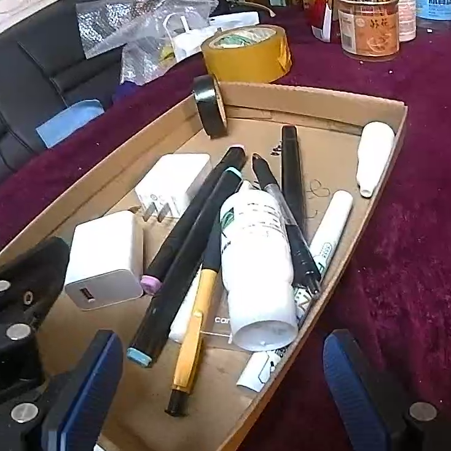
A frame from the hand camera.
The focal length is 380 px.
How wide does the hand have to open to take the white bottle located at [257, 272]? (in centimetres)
3.3 centimetres
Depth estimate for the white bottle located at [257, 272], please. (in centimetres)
16.6 centimetres
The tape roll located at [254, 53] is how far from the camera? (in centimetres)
40.1 centimetres
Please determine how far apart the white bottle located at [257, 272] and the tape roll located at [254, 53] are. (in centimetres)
32.8 centimetres
